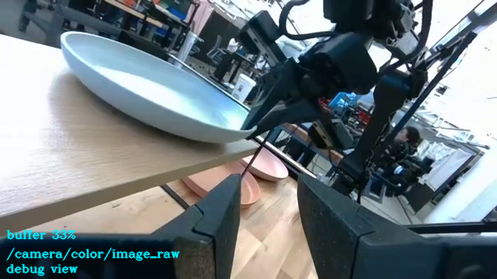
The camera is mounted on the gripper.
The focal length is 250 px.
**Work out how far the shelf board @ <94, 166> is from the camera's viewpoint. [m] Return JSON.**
{"estimate_m": 0.134}

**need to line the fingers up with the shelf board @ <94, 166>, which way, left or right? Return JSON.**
{"estimate": "left"}

